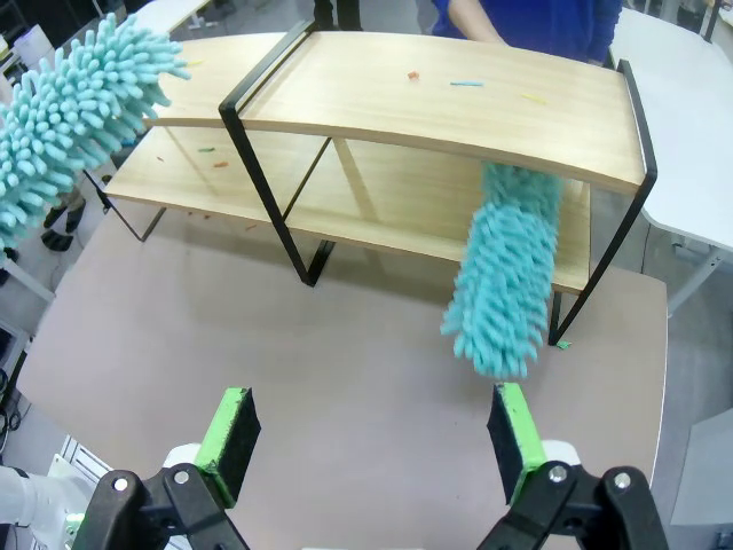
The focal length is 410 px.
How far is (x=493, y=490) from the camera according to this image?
493 mm

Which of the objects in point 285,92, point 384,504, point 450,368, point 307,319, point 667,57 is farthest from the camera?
point 667,57

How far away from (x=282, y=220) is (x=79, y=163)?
31.6 cm

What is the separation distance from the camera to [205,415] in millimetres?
596

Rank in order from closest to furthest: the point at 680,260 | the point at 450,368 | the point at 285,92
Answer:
the point at 285,92, the point at 450,368, the point at 680,260

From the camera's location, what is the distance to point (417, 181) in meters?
0.56

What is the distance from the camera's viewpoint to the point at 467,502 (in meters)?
0.49

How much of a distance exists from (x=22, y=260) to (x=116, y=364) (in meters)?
1.96

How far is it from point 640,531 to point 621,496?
1.1 centimetres

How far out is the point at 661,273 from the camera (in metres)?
1.34

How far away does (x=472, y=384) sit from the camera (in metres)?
0.57

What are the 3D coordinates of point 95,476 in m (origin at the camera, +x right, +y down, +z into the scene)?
(-0.582, 0.414, 0.685)

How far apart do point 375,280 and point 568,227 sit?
12.48 inches

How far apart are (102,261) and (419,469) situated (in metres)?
0.77

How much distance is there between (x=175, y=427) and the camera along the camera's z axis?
59.0 centimetres

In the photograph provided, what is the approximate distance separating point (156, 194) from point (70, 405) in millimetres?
439

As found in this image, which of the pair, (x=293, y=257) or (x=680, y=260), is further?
(x=680, y=260)

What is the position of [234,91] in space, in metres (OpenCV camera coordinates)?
(-0.142, -0.206, 0.396)

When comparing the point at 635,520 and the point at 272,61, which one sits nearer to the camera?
the point at 635,520

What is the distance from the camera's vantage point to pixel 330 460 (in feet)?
1.78

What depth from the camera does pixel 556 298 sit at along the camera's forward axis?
615 millimetres

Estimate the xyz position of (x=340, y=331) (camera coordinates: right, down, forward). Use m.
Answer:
(-0.041, 0.076, 0.640)

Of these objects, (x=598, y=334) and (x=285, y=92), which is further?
(x=598, y=334)
